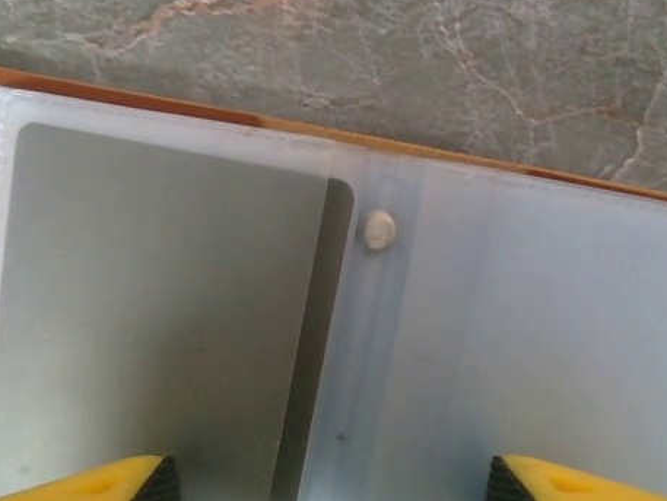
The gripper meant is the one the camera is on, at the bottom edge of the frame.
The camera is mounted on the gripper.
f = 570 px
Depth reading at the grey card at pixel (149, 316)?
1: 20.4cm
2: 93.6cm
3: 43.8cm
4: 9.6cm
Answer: 4
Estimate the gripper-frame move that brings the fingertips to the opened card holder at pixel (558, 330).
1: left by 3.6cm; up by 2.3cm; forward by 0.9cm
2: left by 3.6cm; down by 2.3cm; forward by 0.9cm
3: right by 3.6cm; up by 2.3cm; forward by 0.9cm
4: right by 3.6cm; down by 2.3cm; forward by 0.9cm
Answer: 3
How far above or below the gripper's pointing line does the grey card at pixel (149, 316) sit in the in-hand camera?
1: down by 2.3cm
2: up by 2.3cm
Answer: 2
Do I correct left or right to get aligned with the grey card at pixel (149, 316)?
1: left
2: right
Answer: 1
